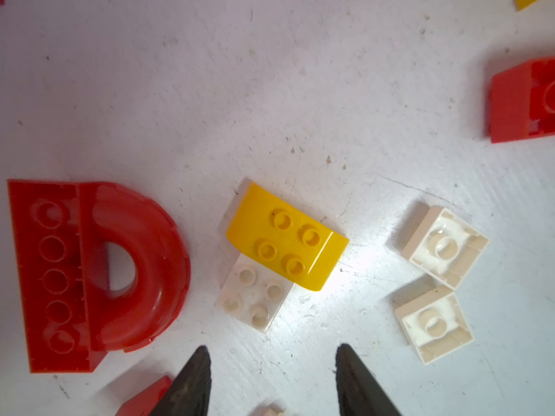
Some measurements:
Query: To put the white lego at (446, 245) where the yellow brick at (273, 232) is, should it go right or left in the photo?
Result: Left
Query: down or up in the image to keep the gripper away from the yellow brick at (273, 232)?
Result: Down
